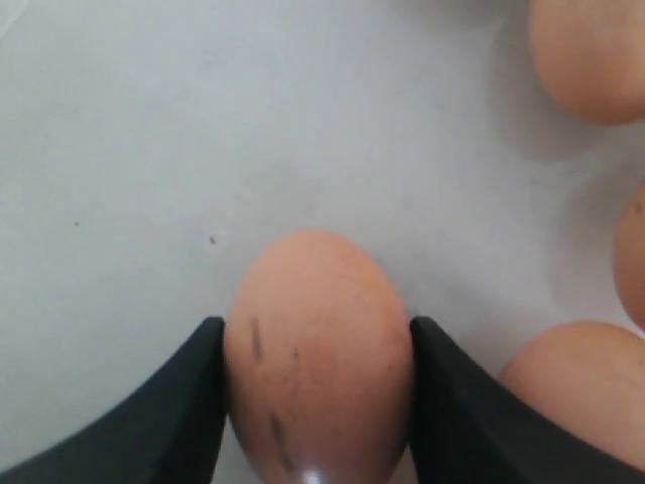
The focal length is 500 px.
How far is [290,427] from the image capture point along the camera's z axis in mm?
89

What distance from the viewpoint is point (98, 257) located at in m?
0.15

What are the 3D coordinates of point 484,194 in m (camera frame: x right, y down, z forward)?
(0.045, -0.007, 0.136)

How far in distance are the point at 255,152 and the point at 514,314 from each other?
0.08 metres

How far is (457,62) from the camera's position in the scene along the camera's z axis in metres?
0.14

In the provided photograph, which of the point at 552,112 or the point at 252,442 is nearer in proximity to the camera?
the point at 252,442

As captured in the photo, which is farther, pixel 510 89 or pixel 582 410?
pixel 510 89

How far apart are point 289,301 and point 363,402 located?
0.02m

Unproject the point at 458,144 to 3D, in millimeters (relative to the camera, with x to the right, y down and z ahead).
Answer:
(38, -21, 139)

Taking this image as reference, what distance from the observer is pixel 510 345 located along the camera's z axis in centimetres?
13.0

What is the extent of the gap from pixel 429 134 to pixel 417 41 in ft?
0.09

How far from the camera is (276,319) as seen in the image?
0.312 ft

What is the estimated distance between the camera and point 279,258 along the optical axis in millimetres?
106

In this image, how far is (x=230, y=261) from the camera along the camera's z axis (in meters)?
0.14

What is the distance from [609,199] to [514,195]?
0.02 metres

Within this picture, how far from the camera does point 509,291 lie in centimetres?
13.2

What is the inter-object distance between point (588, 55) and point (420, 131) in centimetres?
4.9

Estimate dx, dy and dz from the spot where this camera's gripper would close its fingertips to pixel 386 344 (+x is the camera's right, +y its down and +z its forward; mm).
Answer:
(13, -8, -24)

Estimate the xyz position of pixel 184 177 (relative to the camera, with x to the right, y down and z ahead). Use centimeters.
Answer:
(-4.0, -1.2, 14.6)

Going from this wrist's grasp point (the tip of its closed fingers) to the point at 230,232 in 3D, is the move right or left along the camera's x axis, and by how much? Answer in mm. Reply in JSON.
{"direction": "left", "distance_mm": 26}

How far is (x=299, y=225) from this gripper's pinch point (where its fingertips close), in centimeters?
3.7

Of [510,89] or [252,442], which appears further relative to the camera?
[510,89]

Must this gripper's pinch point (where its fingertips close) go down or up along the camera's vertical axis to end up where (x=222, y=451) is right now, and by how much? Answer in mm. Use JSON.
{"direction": "down", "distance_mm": 30}

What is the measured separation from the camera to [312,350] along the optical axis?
9.1 cm
